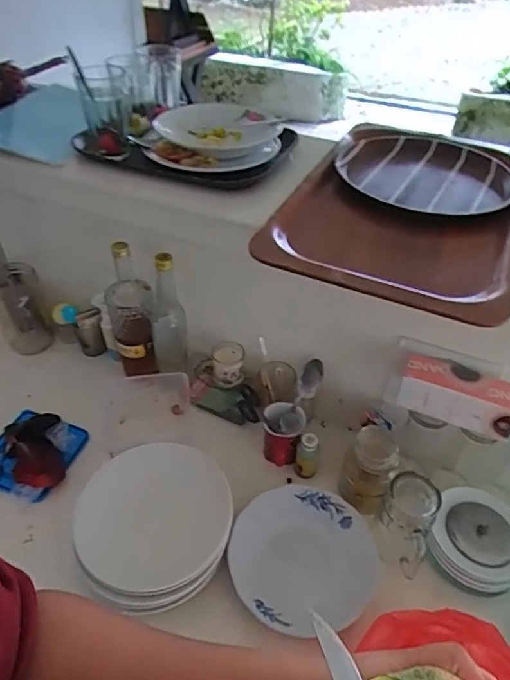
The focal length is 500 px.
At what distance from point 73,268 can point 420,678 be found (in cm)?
79.7

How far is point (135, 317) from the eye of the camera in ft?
2.764

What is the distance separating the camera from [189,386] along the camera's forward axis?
902 millimetres

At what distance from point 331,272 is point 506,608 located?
552 mm

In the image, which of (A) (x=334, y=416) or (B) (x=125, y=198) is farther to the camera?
(A) (x=334, y=416)

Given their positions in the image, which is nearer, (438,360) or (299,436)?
(438,360)

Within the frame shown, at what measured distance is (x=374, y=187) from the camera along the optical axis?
0.750 meters

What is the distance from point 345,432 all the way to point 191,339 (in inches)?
12.69

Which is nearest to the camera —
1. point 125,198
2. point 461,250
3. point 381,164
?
point 461,250

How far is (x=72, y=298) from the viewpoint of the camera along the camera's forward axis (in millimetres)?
931

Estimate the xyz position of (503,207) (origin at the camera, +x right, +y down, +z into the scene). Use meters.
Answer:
(0.352, -0.187, 0.692)

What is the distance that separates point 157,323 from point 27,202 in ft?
0.978

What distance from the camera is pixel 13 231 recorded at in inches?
35.78

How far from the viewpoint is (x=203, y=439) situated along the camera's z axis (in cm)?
89.4

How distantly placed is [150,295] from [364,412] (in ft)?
1.346

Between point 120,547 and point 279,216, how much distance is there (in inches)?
18.91

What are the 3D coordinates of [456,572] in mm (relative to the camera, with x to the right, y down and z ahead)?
(275, 317, 687)

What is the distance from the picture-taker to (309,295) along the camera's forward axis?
2.594ft

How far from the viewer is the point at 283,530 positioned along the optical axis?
746mm

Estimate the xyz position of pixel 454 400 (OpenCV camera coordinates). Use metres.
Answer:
(0.265, 0.079, 0.660)

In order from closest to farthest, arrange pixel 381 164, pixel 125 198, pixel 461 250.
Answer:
pixel 461 250, pixel 125 198, pixel 381 164

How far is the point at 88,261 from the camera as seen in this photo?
0.851 metres

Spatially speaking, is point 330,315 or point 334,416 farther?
point 334,416
